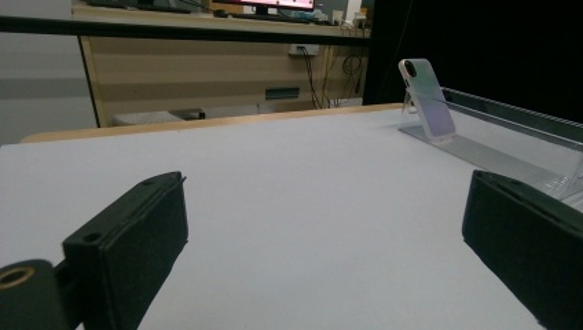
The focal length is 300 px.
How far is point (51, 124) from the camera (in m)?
1.20
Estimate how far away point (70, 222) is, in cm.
24.6
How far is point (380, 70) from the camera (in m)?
1.43
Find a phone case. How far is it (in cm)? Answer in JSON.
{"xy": [425, 96], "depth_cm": 49.2}
